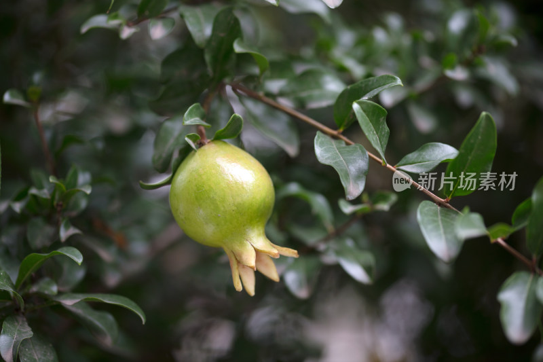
Please work out how wide the green pomegranate is. Report lengths in centimeters. Return JSON.
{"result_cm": 4.7}
The brown stem at (x=44, y=142): how wide? Report lengths in centimeters. Return JSON.
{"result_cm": 0.3}
Could you tell me how long the green leaf at (x=101, y=299) is in the real world? Report lengths in centimeters. Return JSON.
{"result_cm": 4.5}
In the real world, how long is the green pomegranate? Report lengths in centimeters. Return JSON.
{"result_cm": 7.2}
Nearer to camera: the brown stem at (x=44, y=142), or the green leaf at (x=101, y=299)? Return JSON.
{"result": "green leaf"}
